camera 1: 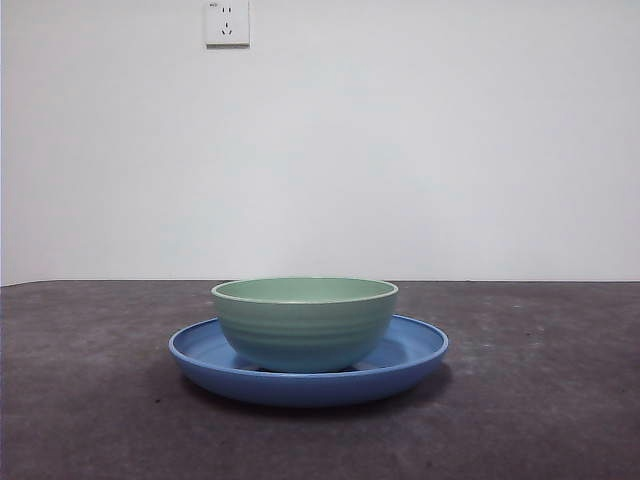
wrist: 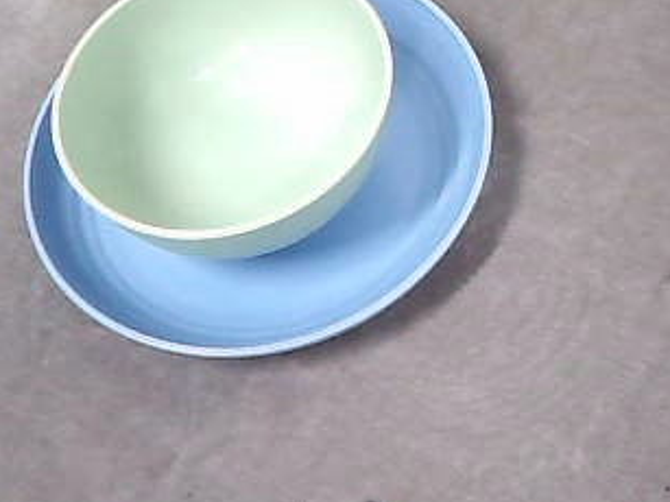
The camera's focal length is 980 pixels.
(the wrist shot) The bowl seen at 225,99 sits 0.44 meters from the camera.
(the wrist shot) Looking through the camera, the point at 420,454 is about 0.36 meters away.
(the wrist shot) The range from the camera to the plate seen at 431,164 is 0.41 meters.
